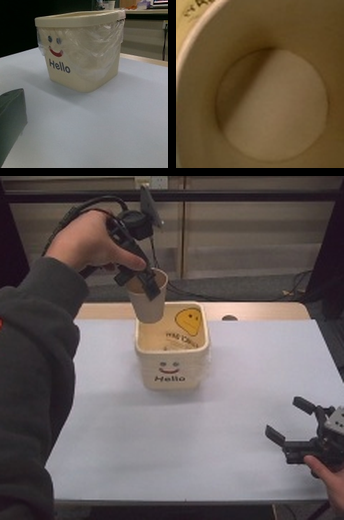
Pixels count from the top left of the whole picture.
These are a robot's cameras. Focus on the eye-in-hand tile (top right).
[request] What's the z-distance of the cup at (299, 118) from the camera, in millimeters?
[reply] Maybe 141 mm.
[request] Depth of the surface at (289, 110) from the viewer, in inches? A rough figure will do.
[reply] Roughly 6 in from the viewpoint.
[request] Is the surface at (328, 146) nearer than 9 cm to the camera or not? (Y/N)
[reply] N
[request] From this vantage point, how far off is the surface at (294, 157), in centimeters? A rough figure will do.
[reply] The surface at (294, 157) sits about 14 cm away.
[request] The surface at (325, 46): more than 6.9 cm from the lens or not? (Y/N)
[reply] Y
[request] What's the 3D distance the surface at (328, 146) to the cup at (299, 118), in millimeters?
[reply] 20 mm
